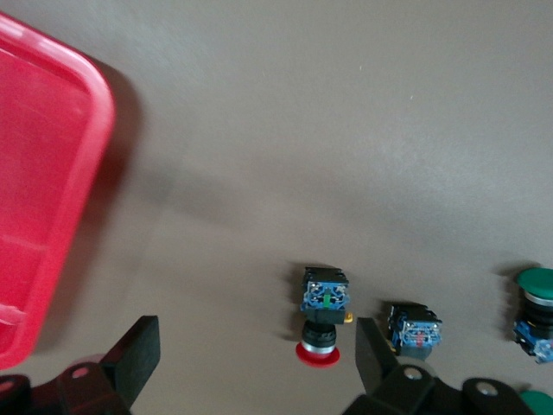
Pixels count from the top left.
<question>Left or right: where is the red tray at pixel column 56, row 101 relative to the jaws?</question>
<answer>Left, I think.</answer>
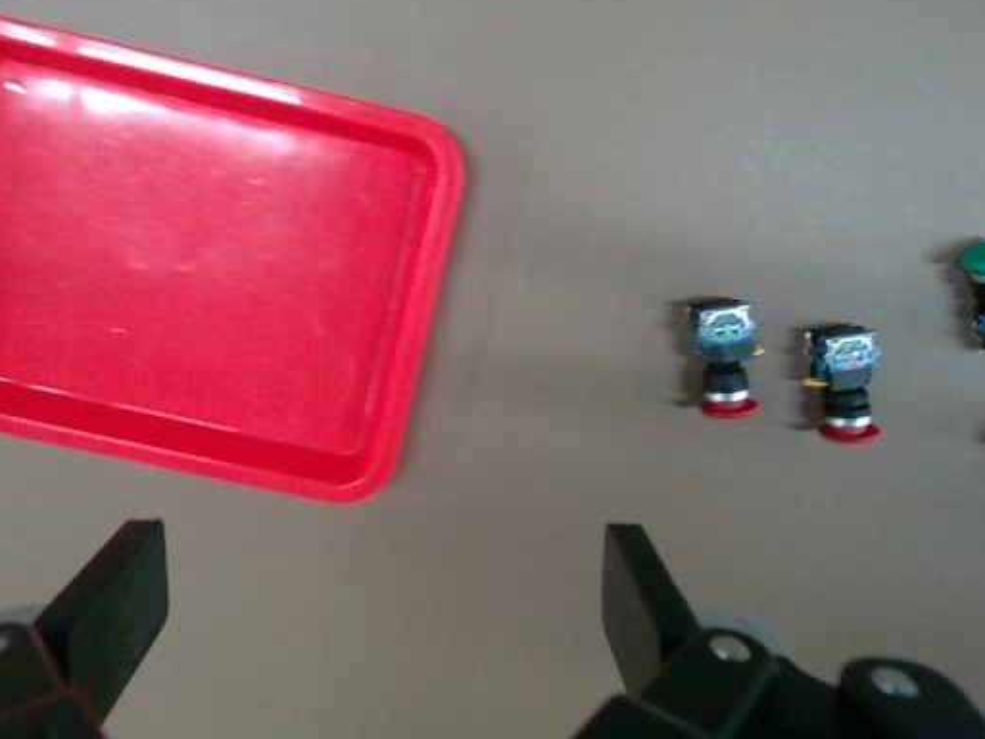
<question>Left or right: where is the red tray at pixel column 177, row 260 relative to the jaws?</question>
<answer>Left, I think.</answer>
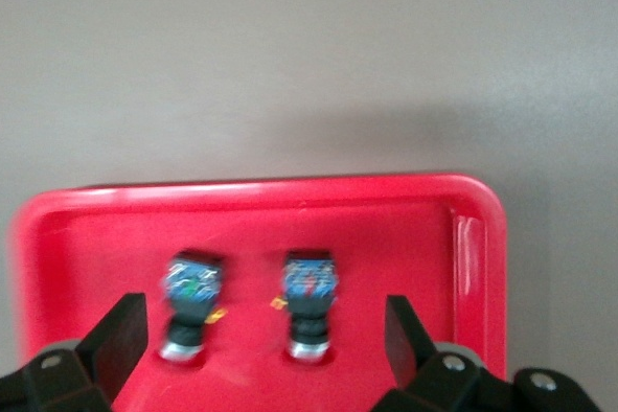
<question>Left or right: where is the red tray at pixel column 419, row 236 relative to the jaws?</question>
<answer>Right, I think.</answer>
